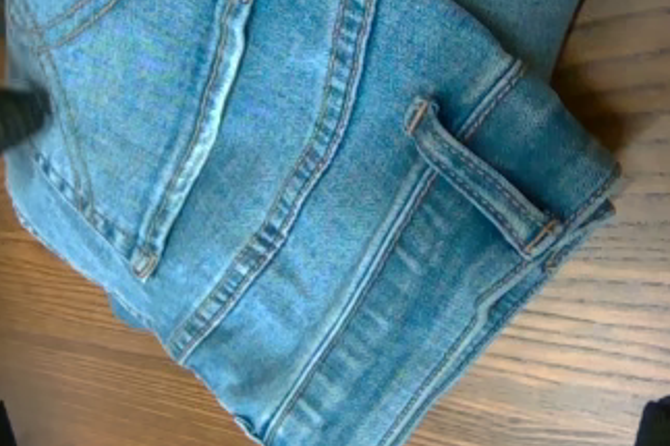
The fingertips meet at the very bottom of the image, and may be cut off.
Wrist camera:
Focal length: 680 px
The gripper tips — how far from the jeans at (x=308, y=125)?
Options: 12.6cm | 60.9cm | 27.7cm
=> 12.6cm
